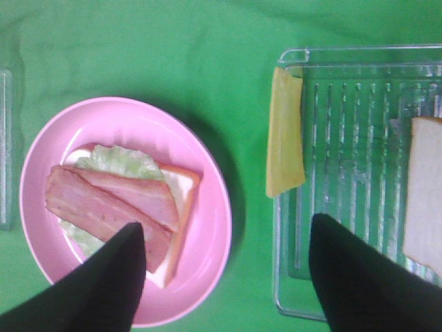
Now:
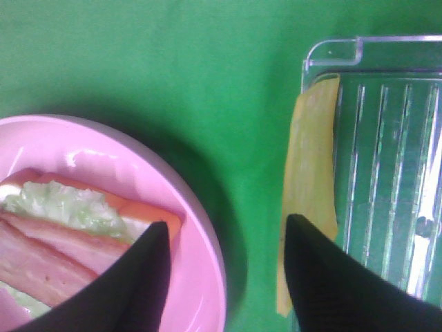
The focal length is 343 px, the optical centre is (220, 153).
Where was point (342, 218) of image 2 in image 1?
[308, 172]
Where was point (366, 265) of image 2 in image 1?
[324, 205]
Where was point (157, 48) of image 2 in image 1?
[189, 61]
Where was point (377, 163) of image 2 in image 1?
[328, 134]
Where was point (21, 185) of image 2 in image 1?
[91, 149]
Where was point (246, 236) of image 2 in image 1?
[244, 188]
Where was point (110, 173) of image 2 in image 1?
[151, 145]
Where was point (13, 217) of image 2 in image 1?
[84, 171]
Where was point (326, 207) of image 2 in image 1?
[296, 159]
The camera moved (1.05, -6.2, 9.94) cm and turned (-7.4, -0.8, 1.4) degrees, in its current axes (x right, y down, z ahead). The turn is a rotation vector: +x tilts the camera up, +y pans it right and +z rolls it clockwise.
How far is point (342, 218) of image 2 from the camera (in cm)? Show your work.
Same point in image 1: (308, 172)
Lens distortion: small
With the camera's turn undone = (308, 172) rotated by (7.4, 0.8, -1.4) degrees = (313, 125)
Shift in y = 125 - 218 = -93 px
Pixels from centre = 125 - 153 = -28 px
Depth = (focal length * move down - pixels from centre * move ahead) / shift = (343 * (-6.2) - (-28) * 9.94) / (-93) = (-2126.6 - (-278.32)) / (-93) = -1848.28 / (-93) = 19.9 cm
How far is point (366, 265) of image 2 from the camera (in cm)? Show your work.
Same point in image 1: (324, 205)
Lens distortion: small
With the camera's turn undone = (324, 205) rotated by (7.4, 0.8, -1.4) degrees = (329, 158)
Shift in y = 158 - 265 = -107 px
Pixels from centre = 158 - 153 = 5 px
Depth = (focal length * move down - pixels from centre * move ahead) / shift = (343 * (-6.2) - 5 * 9.94) / (-107) = (-2126.6 - 49.7) / (-107) = -2176.3 / (-107) = 20.3 cm
